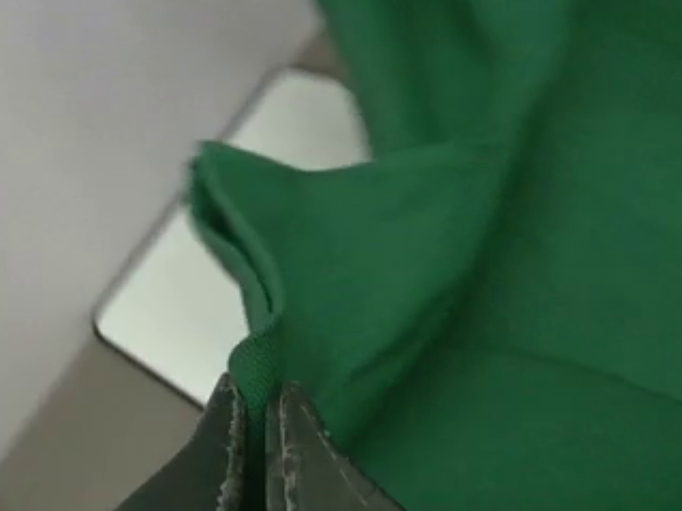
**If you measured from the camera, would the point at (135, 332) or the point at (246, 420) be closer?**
the point at (246, 420)

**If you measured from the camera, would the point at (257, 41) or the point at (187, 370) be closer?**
the point at (187, 370)

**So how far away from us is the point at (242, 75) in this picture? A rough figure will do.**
roughly 30 inches

